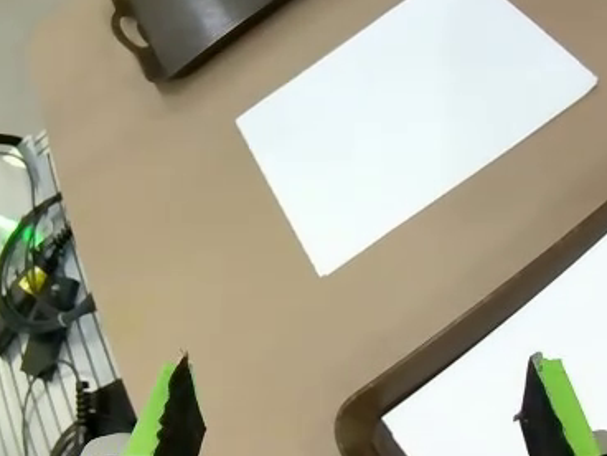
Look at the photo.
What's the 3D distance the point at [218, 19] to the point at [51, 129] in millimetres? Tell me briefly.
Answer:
Straight line: 272 millimetres.
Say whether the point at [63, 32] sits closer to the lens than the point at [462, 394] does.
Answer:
no
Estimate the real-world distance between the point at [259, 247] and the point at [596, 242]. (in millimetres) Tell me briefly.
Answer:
Around 291 millimetres.
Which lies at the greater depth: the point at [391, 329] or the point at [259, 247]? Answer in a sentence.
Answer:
I think the point at [259, 247].
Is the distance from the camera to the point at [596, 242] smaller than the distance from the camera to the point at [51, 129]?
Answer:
yes
